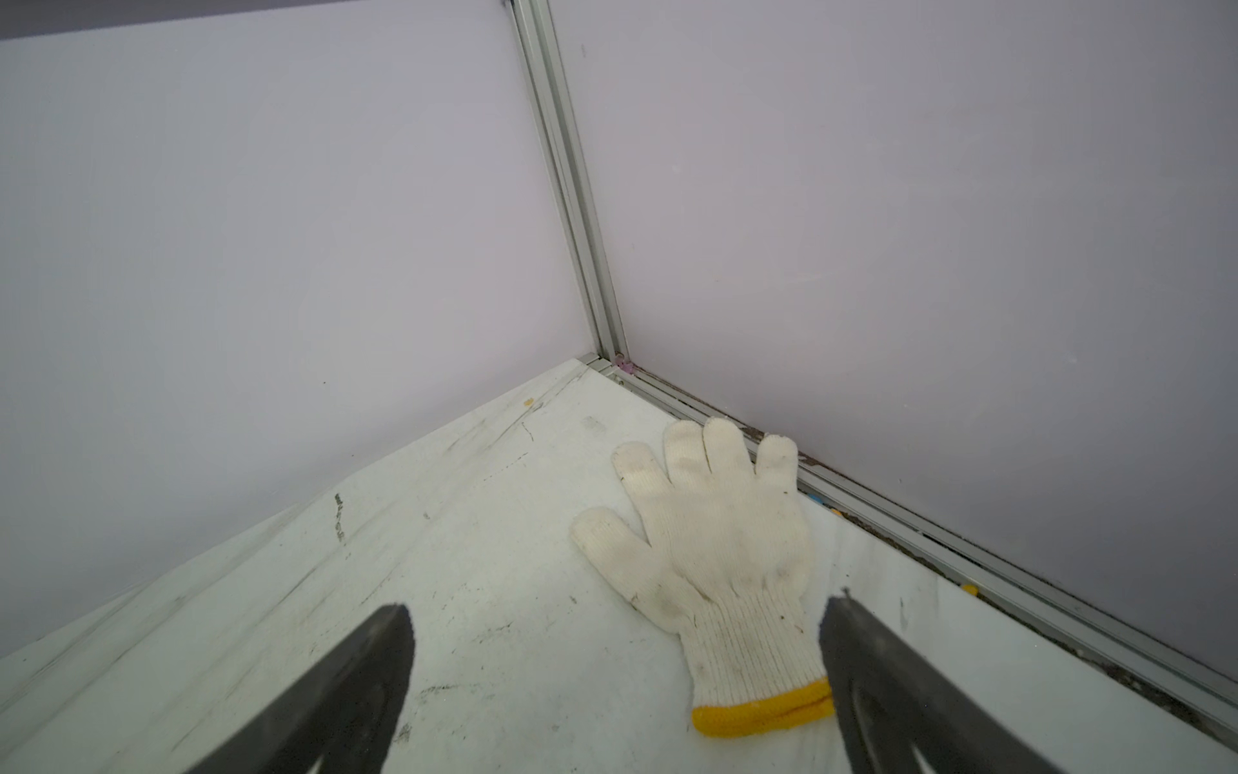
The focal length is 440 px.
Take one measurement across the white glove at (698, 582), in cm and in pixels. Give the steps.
Real size ≈ 20.3 cm
Opposite edges: (673, 424), (723, 736)
Apparent size = sqrt((723 - 673)^2 + (736 - 424)^2) = 316 px
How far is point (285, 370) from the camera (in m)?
0.404
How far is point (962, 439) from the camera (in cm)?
26.2
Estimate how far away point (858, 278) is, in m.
0.277
